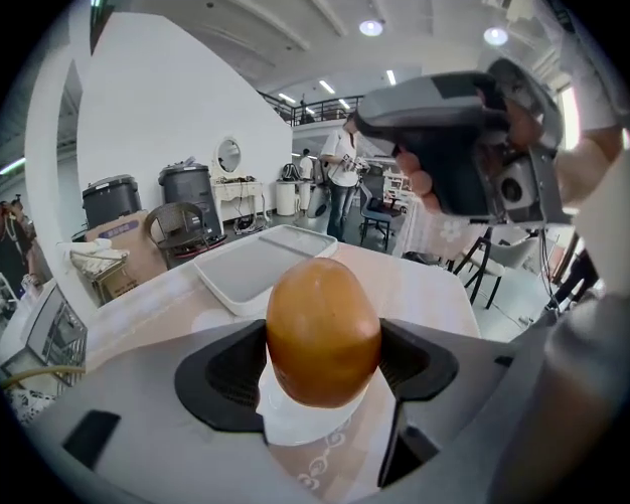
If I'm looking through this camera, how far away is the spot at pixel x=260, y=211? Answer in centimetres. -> Approx. 297.0 cm
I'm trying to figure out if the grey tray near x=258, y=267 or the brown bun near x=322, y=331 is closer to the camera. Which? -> The brown bun
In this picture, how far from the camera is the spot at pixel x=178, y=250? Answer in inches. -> Approx. 56.2 in
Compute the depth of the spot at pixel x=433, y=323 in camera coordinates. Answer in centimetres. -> Approx. 19.2 cm
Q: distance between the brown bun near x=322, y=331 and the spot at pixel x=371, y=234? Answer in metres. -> Approx. 2.593 m
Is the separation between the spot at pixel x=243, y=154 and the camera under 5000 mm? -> Yes
